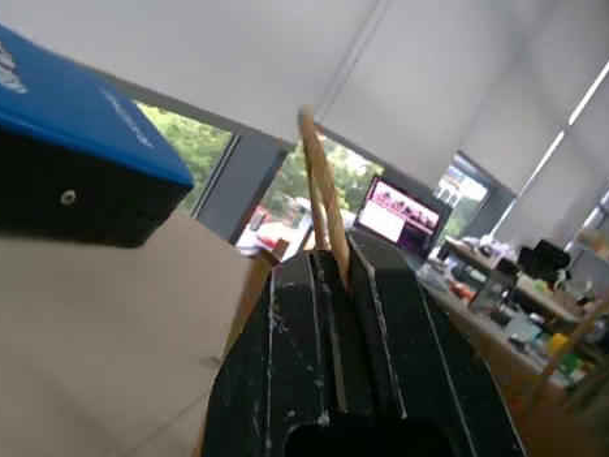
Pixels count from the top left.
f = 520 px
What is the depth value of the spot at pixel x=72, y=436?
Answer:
Looks like 28.1 centimetres.
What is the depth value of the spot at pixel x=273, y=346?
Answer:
Looks like 6.3 centimetres.
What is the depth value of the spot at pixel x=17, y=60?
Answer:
Looks like 40.7 centimetres.
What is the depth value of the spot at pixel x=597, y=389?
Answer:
Looks like 96.2 centimetres.
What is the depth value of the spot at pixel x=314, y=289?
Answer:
Looks like 7.4 centimetres.
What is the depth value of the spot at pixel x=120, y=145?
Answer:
Looks like 43.3 centimetres.
